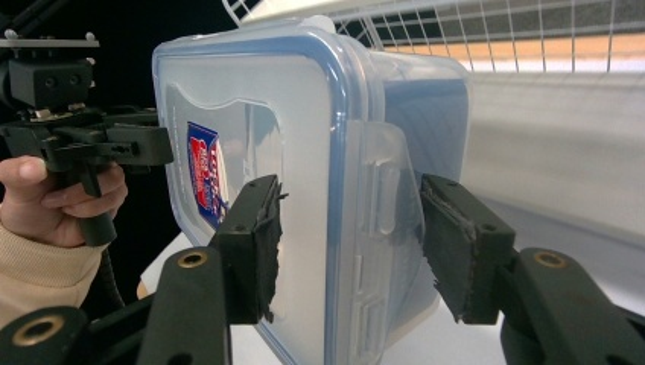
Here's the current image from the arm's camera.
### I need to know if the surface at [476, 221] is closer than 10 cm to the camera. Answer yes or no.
yes

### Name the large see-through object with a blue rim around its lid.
plastic storage container

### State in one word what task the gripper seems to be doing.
Grasping

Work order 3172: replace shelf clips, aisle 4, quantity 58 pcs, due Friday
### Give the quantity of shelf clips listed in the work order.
58 pcs

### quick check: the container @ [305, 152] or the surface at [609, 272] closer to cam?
container @ [305, 152]

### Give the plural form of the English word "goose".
geese

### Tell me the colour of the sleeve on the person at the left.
The sleeve is cream.

